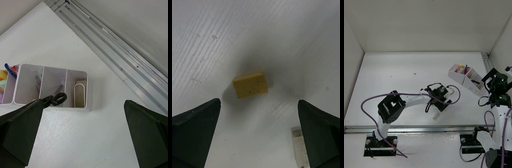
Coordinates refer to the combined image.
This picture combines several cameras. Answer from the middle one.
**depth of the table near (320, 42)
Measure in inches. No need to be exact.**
5

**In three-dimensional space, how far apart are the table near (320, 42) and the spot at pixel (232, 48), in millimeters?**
87

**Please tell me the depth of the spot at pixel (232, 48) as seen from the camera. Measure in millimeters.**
138

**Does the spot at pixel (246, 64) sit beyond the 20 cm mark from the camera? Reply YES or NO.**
NO.

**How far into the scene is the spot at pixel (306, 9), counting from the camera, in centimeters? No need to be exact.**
12

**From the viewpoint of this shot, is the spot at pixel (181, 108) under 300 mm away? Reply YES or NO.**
YES.

